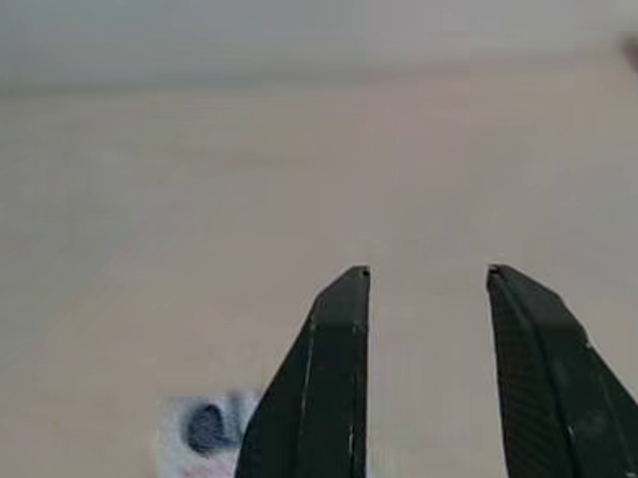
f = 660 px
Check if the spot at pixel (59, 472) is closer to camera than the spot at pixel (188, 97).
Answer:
yes
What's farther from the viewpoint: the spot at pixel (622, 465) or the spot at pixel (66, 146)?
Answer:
the spot at pixel (66, 146)
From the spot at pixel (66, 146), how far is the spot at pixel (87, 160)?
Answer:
around 44 mm
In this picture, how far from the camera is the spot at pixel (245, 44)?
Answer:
around 927 mm
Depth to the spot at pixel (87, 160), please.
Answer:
around 836 mm
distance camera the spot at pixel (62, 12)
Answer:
around 898 mm
